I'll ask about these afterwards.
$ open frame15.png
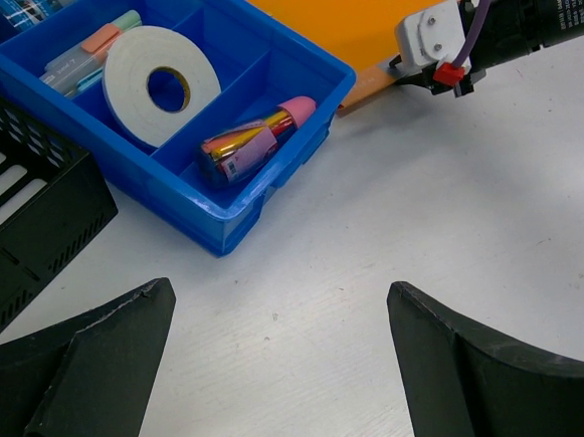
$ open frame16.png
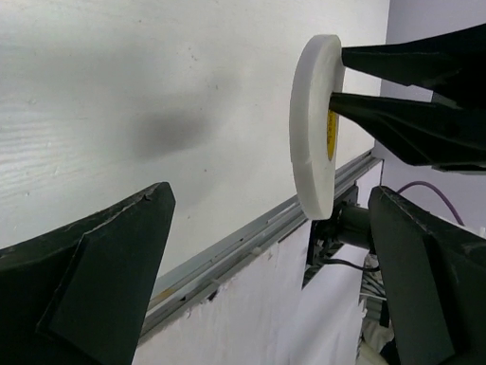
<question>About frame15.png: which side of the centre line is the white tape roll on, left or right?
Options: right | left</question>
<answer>left</answer>
